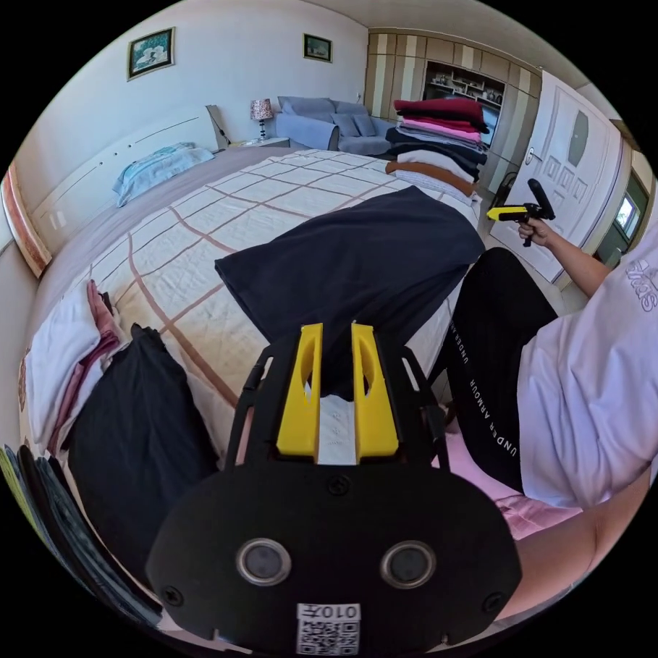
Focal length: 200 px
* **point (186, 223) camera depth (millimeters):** 480
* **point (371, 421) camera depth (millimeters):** 70
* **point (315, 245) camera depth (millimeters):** 358
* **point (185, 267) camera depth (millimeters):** 363
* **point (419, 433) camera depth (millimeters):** 63
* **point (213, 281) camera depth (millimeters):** 335
